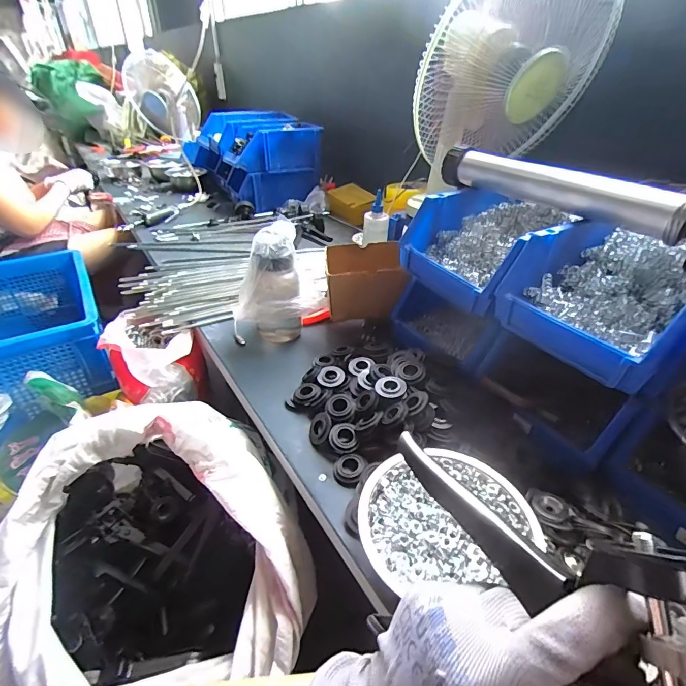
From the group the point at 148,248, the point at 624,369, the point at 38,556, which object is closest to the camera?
the point at 624,369

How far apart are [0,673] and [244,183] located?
1391mm

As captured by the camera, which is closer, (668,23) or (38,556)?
(38,556)

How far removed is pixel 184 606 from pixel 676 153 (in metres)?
1.286

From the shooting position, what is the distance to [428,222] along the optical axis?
0.653 meters

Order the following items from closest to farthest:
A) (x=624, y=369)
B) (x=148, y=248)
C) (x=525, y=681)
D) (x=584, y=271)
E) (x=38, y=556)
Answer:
(x=525, y=681) < (x=624, y=369) < (x=38, y=556) < (x=584, y=271) < (x=148, y=248)

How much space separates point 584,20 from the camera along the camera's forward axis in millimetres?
755

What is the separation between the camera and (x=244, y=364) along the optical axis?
29.64 inches

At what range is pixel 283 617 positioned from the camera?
49.4 centimetres

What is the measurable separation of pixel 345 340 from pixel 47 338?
2.376 feet

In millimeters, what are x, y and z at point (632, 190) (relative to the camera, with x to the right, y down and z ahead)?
(362, -191, 486)

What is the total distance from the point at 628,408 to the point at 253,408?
528mm

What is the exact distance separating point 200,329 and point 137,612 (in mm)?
513

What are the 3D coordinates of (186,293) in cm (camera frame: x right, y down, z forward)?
(-38.0, -12.0, 94.5)

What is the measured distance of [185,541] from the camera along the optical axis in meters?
0.665

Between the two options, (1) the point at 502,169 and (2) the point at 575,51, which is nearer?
(1) the point at 502,169

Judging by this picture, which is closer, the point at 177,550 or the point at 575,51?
the point at 177,550

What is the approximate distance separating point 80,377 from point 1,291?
0.558m

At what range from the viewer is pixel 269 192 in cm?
149.2

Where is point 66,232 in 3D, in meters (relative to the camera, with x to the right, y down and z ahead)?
(-1.145, -0.456, 1.611)

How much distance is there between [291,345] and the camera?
31.29 inches

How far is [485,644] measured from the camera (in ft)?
0.548

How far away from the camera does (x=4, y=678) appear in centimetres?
43.4
